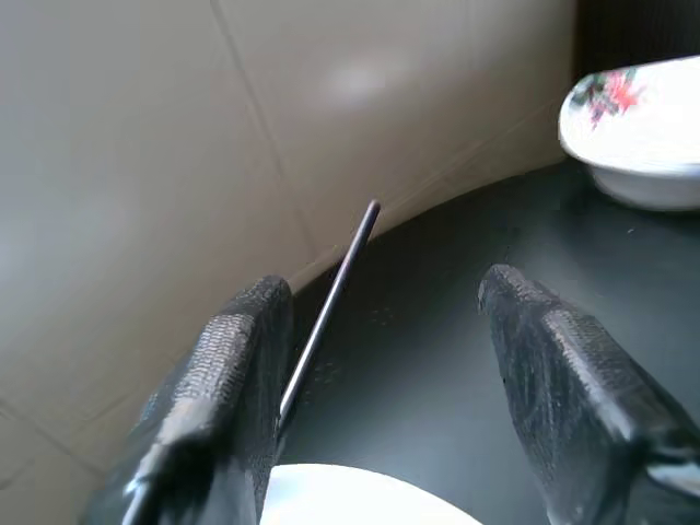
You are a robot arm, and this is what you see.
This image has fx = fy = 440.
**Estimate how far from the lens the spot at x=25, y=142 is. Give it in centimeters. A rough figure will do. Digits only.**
20

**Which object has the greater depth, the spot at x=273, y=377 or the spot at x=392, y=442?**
spot at x=392, y=442

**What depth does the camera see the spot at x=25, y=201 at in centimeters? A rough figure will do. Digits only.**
21

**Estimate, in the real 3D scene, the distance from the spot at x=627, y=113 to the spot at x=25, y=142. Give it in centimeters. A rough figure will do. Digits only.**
36

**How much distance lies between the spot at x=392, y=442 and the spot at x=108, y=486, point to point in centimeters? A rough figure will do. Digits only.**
17

